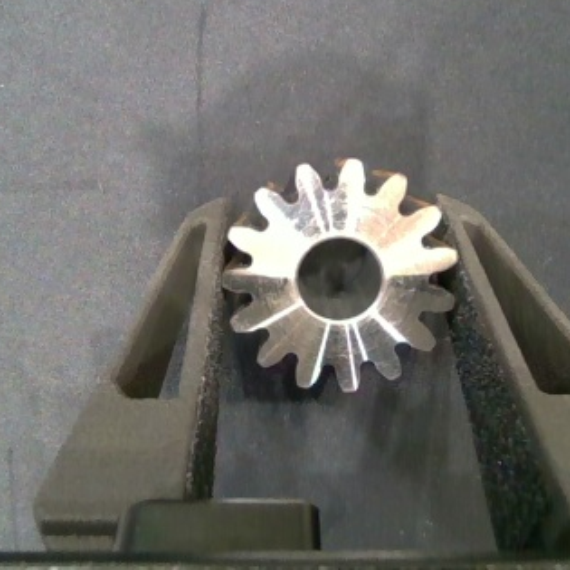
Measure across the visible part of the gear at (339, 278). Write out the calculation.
True size ≈ 3.7 cm
Endpoints: (329, 364), (354, 159)
Apparent size = sqrt((354 - 329)^2 + (364 - 159)^2) = 207 px
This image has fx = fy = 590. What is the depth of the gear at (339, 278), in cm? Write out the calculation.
Distance from the camera = focal length * true size / apparent size = 590 * 3.7 / 207 = 10.5 cm
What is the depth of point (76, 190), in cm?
12.7
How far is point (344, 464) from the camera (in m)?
0.135
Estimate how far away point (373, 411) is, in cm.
13.2
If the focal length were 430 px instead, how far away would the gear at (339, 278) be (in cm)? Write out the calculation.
Distance from the camera = focal length * true size / apparent size = 430 * 3.7 / 207 = 7.7 cm
